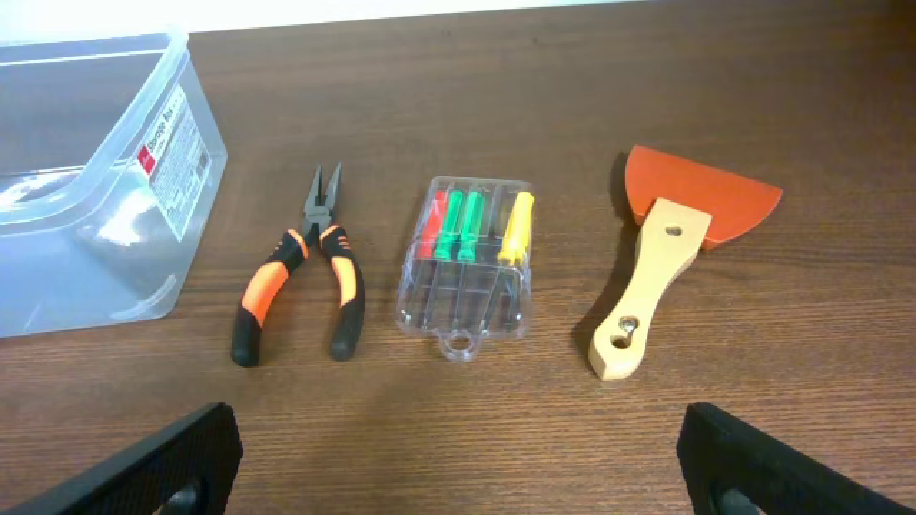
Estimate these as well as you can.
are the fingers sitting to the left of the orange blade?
yes

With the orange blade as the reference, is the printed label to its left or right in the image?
left

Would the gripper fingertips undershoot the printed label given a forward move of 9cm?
yes

